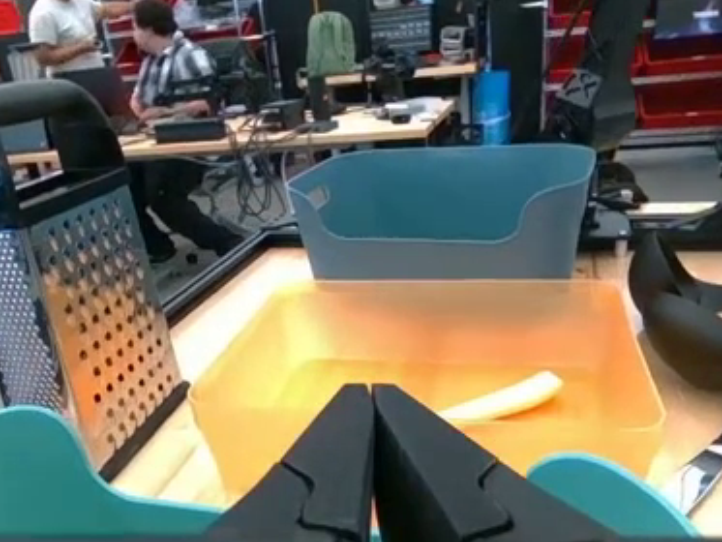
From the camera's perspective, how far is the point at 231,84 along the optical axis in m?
2.80

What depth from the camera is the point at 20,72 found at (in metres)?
2.69

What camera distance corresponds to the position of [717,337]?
40.2 centimetres

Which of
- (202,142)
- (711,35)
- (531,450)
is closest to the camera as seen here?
(531,450)

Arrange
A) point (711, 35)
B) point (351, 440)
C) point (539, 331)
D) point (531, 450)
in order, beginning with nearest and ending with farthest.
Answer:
1. point (351, 440)
2. point (531, 450)
3. point (539, 331)
4. point (711, 35)

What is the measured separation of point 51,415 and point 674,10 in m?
4.13

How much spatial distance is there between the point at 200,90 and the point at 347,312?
253.1 cm

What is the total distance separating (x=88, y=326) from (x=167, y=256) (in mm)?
2886

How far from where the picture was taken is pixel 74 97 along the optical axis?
15.58 inches

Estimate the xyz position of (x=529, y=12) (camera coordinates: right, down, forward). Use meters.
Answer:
(0.963, -1.490, 3.780)

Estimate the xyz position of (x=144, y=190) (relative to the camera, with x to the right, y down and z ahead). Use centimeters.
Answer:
(-102.6, -37.8, 291.1)

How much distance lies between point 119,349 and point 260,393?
10.5 cm

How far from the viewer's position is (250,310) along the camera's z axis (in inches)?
25.02

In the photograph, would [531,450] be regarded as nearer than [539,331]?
Yes

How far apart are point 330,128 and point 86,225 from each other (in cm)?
190.3

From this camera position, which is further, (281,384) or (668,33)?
(668,33)

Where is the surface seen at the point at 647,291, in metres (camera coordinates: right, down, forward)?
(0.208, 0.016, 0.472)

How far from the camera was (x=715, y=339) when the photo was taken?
0.40 metres

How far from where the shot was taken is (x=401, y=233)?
68.5 cm

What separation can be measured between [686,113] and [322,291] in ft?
12.79

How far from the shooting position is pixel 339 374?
0.50 meters

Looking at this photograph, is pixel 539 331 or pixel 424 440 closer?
pixel 424 440

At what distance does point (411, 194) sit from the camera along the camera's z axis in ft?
2.21
